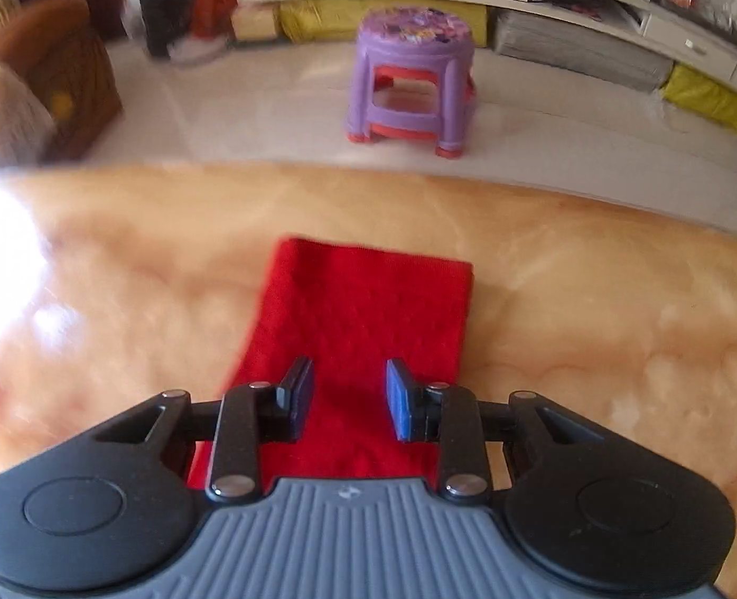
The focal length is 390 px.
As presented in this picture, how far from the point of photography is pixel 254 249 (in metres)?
0.216

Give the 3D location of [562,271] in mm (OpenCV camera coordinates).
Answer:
(112, -15, 205)

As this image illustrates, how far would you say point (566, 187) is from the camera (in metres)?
0.879

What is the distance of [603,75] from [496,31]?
1.460 ft

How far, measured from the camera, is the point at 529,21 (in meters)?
1.010

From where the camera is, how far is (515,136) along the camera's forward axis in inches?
38.00

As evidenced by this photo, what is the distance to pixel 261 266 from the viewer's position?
8.30 inches

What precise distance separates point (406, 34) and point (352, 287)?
77.8 cm

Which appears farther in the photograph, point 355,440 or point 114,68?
point 114,68

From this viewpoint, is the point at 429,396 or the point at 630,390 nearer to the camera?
the point at 429,396

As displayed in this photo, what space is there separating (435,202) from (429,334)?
0.294ft

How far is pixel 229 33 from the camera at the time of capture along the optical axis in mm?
1256

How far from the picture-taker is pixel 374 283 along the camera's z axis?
0.624ft

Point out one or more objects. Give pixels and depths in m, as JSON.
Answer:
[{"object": "tabletop", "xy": [613, 324], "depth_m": 0.189}, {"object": "round purple plastic stool", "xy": [411, 76], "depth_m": 0.769}]

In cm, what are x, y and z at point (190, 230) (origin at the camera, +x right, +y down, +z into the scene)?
(-11.1, -4.3, 22.4)

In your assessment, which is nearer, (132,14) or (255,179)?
(255,179)

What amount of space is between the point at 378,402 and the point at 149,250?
0.172m

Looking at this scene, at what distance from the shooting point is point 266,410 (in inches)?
3.51
